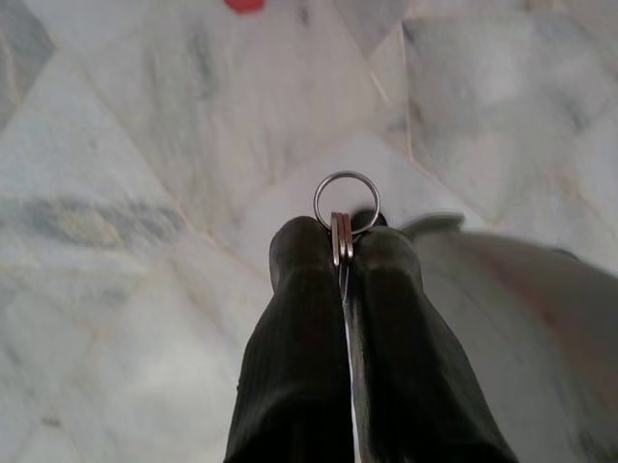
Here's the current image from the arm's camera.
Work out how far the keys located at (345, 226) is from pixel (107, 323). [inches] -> 26.6 in
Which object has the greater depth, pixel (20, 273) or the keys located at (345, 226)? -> pixel (20, 273)
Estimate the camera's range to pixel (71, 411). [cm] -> 66.8 cm
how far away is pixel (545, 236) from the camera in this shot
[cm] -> 61.8 cm
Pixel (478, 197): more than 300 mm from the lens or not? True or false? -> true
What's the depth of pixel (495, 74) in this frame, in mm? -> 604 mm
